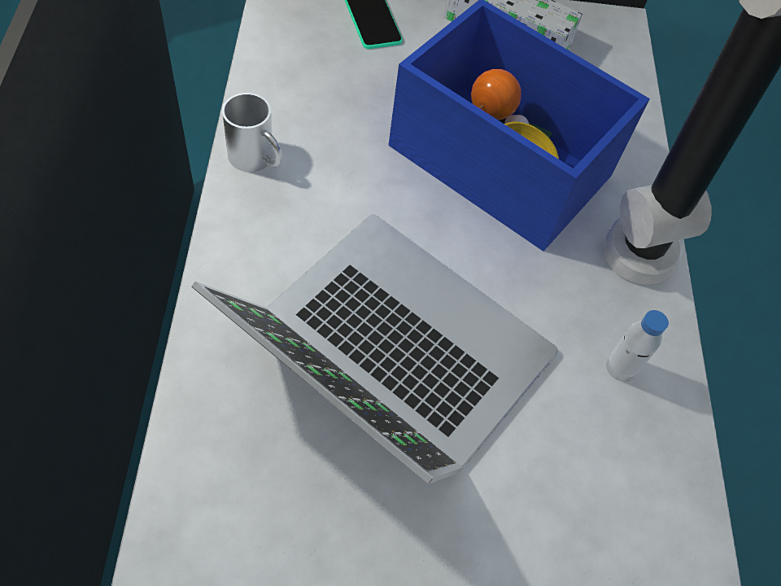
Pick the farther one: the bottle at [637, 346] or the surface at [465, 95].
the surface at [465, 95]
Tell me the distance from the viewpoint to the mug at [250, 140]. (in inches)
46.0 inches
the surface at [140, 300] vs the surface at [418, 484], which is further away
the surface at [140, 300]
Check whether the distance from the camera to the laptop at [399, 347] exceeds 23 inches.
yes
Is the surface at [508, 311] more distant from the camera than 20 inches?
yes
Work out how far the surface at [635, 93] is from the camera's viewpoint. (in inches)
45.2 inches
